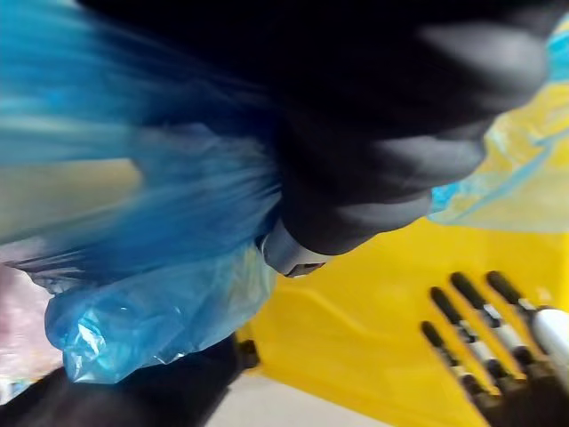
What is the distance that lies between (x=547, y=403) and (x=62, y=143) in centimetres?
27.5

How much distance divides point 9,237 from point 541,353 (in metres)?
0.278

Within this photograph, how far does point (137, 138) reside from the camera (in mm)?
105

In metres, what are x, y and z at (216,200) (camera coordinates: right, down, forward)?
(-0.025, -0.007, 0.091)

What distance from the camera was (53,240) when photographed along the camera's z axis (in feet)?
0.277

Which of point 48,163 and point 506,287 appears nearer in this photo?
point 48,163

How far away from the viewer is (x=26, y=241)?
80mm

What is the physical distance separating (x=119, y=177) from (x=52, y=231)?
1.91 inches

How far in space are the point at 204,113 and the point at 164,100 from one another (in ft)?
0.068

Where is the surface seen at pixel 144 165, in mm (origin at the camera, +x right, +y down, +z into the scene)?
(-68, -27, 125)

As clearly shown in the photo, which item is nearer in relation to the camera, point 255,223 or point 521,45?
point 521,45

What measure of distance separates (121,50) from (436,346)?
0.295 metres

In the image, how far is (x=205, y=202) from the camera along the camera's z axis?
90mm

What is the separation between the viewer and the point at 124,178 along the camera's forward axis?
0.123 m

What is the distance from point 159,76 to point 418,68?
5.5 cm

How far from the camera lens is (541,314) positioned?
0.577 feet

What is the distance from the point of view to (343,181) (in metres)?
0.061

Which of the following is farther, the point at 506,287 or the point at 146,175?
the point at 506,287

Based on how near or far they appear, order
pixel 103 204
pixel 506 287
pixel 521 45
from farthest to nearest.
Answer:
1. pixel 506 287
2. pixel 103 204
3. pixel 521 45

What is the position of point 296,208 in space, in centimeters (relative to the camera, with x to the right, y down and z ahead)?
(0.2, -0.4, 7.7)

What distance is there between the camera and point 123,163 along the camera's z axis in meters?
0.120

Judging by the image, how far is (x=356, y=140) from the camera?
0.053 metres

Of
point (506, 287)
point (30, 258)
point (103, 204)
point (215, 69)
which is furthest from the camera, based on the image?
point (506, 287)
